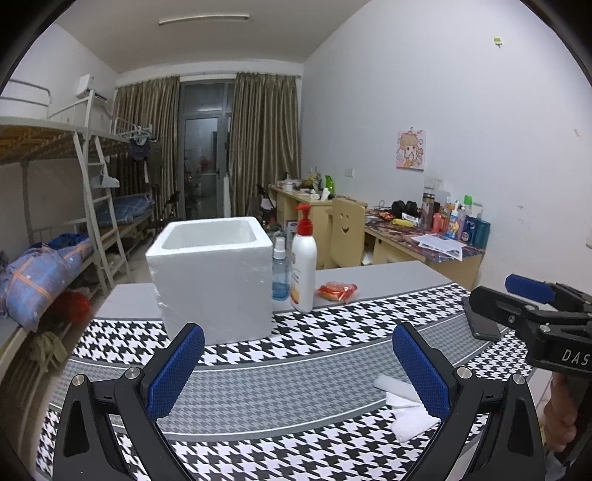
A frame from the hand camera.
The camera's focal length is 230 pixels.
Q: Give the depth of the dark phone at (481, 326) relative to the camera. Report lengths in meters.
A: about 0.341 m
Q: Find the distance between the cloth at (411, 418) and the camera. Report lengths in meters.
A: about 0.201 m
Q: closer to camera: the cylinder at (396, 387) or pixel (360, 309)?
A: the cylinder at (396, 387)
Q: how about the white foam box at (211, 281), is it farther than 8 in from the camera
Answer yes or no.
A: yes
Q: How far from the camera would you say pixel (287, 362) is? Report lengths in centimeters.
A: about 30.6 cm
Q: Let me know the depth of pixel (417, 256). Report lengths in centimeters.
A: about 79.5 cm
